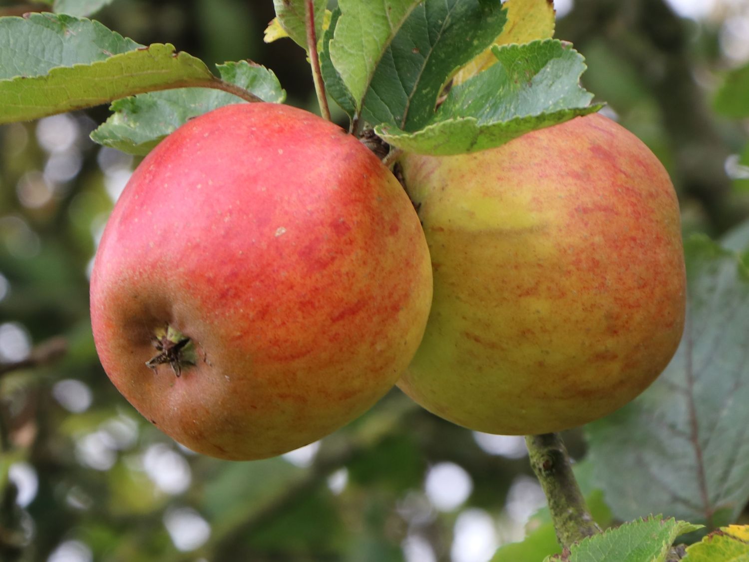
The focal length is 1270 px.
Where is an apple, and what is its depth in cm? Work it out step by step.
Location: (258, 282)
Edge pixels: (184, 444), (330, 124)
Span in the image = sqrt((330 - 184)^2 + (444 - 124)^2) = 352 px
Actual span ≈ 7.2 cm
Distance from the camera = focal length * actual span / span in the image = 1270 * 7.2 / 352 = 26.0 cm
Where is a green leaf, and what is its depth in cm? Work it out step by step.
Location: (504, 100)
Edge pixels: (399, 147), (583, 66)
Span in the image = sqrt((583 - 399)^2 + (147 - 66)^2) = 201 px
Actual span ≈ 4.1 cm
Distance from the camera = focal length * actual span / span in the image = 1270 * 4.1 / 201 = 25.9 cm
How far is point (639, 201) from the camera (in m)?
0.29
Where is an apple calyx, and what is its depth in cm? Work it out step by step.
Location: (172, 350)
Edge pixels: (154, 332), (193, 365)
Span in the image = sqrt((193 - 154)^2 + (365 - 332)^2) = 51 px
Actual span ≈ 1.1 cm
Distance from the camera = focal length * actual span / span in the image = 1270 * 1.1 / 51 = 27.4 cm
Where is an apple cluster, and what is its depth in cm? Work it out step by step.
Location: (378, 282)
Edge pixels: (91, 291), (679, 269)
Span in the image = sqrt((679 - 91)^2 + (291 - 269)^2) = 588 px
Actual span ≈ 12.6 cm
Distance from the camera = focal length * actual span / span in the image = 1270 * 12.6 / 588 = 27.2 cm
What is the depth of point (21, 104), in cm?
27.2
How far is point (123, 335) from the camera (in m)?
0.27
